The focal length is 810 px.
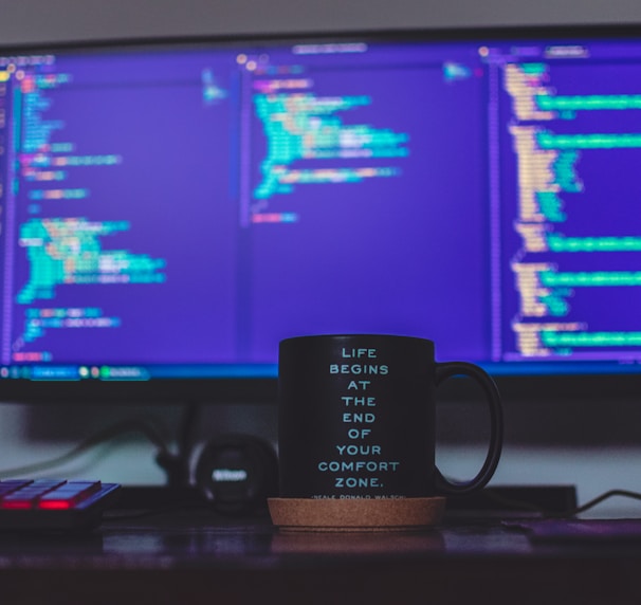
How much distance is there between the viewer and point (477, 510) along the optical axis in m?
0.75

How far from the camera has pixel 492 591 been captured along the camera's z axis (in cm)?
34

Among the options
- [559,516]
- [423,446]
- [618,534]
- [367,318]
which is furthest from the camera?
[367,318]

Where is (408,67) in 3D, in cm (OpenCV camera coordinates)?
(9, -23, 78)

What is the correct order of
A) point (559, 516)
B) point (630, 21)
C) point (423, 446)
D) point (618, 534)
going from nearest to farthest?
point (618, 534), point (423, 446), point (559, 516), point (630, 21)

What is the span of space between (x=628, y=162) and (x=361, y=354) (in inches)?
15.6

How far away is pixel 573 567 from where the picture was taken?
346 millimetres

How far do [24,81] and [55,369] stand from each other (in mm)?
287

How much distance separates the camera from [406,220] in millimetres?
761

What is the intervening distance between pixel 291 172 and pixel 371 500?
1.25 ft

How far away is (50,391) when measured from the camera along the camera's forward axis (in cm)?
76

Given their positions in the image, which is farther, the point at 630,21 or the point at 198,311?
the point at 630,21

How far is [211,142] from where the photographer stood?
789 mm

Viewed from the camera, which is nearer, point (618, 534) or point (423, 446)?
point (618, 534)

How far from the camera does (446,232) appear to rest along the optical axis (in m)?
0.76

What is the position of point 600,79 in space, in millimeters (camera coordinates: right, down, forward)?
(263, -209, 765)

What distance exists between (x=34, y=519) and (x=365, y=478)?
195 millimetres

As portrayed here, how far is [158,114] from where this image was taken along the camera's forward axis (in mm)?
799

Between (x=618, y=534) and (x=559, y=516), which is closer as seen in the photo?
(x=618, y=534)

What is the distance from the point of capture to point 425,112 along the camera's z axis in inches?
30.5

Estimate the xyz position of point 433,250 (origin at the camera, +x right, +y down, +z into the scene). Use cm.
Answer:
(10, -5, 75)

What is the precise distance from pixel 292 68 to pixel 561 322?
35 centimetres

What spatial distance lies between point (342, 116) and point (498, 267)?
0.21m
